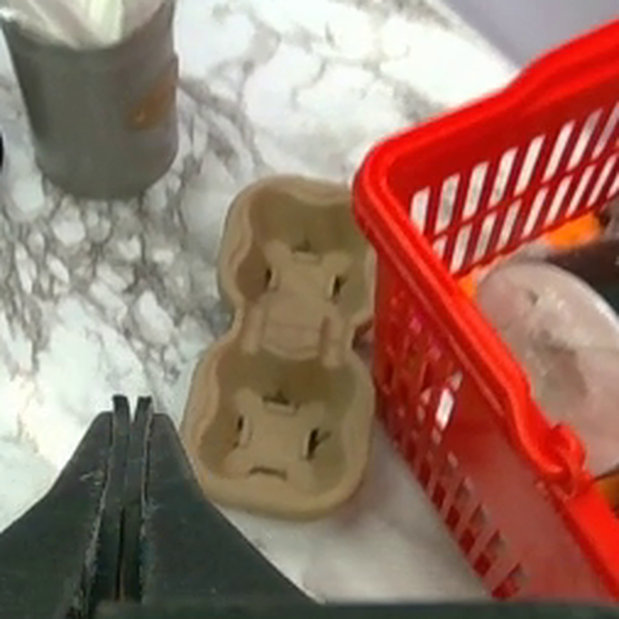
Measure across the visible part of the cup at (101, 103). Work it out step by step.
True span ≈ 9.8 cm
Edges: (27, 114), (175, 94)
Span in the image = √((175 - 27)² + (114 - 94)²) = 149 px
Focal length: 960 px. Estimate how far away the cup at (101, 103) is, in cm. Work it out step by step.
Distance from the camera = focal length · true span / span in the image = 960 · 9.8 / 149 = 63.1 cm
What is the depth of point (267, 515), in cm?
53.5
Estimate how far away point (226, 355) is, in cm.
56.5
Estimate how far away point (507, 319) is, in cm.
42.6
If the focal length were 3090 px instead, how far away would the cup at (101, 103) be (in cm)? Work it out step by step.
Distance from the camera = focal length · true span / span in the image = 3090 · 9.8 / 149 = 203.2 cm
